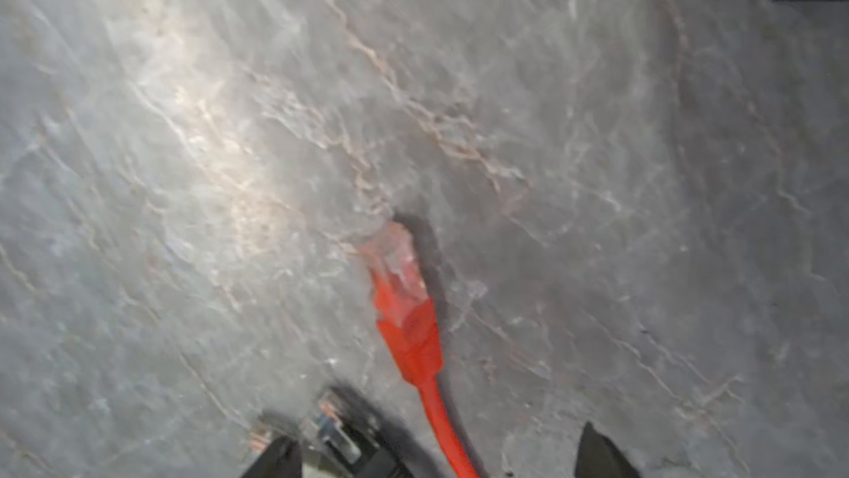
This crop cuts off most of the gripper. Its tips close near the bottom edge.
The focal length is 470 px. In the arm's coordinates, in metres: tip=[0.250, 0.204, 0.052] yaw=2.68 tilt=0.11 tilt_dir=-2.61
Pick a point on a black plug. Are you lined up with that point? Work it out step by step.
Black plug: pixel (341, 435)
Spot straight below the gripper: (425, 348)
Error right in the image ≈ -0.025 m
Error up in the image ≈ -0.031 m
Image right, in the arm's axes = (cos(yaw), sin(yaw)) = (cos(2.68), sin(2.68)) = (-0.895, 0.445)
Image up, in the arm's axes = (-sin(yaw), cos(yaw)) = (-0.445, -0.895)
Move = error right × image right + error up × image up = -0.025 × (-0.895, 0.445) + (-0.031) × (-0.445, -0.895) = (0.036, 0.017) m
New position = tip + move = (0.250, 0.204) + (0.036, 0.017) = (0.286, 0.221) m
Length of the move = √(0.036² + 0.017²) = 0.040 m
Lined up (within 0.02 m)? 0.040 ≥ 0.02, so no
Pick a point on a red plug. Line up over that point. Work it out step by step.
Red plug: pixel (399, 284)
Spot straight below the gripper: (425, 348)
Error right in the image ≈ -0.007 m
Error up in the image ≈ 0.016 m
Image right, in the arm's axes = (cos(yaw), sin(yaw)) = (cos(2.68), sin(2.68)) = (-0.895, 0.445)
Image up, in the arm's axes = (-sin(yaw), cos(yaw)) = (-0.445, -0.895)
Move = error right × image right + error up × image up = -0.007 × (-0.895, 0.445) + 0.016 × (-0.445, -0.895) = (-0.001, -0.017) m
New position = tip + move = (0.250, 0.204) + (-0.001, -0.017) = (0.249, 0.187) m
Length of the move = √((-0.001)² + (-0.017)²) = 0.017 m
Already lined up (within 0.02 m)? 0.017 < 0.02, so yes
